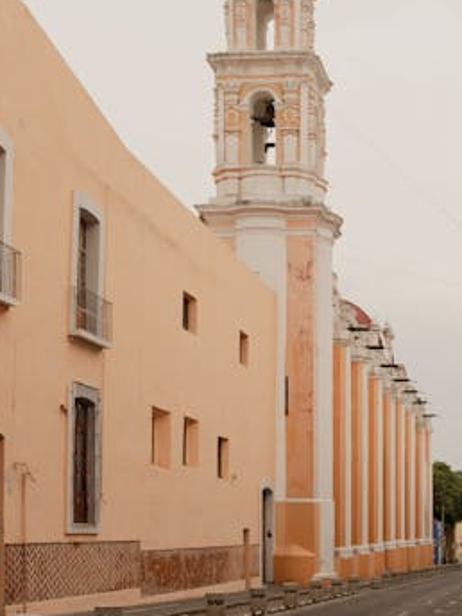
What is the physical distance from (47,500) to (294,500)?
27.6 m

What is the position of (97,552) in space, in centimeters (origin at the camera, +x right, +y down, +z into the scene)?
(-265, 485, 3262)

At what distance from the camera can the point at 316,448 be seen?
5612 cm

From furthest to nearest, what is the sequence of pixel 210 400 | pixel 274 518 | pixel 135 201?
pixel 274 518 > pixel 210 400 > pixel 135 201

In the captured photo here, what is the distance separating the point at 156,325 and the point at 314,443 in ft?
63.4

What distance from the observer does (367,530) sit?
7277 centimetres

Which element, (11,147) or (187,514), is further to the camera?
(187,514)

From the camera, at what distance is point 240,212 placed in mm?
56242

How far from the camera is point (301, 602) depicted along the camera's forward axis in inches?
1628

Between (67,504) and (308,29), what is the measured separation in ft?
104

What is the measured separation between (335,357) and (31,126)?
3605cm

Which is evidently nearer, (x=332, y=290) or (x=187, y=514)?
(x=187, y=514)

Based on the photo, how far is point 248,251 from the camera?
2208 inches

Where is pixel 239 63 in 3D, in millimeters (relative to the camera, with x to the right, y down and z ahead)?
(294, -8591, 57091)

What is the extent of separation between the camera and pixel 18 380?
89.6ft

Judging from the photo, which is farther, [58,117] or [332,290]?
[332,290]

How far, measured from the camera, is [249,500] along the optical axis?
50299mm

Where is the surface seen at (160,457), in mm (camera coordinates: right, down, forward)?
(-1681, 3539, 38892)

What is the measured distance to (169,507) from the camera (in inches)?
1547

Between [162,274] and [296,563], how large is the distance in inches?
752

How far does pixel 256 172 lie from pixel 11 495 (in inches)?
1220

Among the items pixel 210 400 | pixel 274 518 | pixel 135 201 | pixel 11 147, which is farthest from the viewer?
pixel 274 518

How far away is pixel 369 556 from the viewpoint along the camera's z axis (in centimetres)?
7246
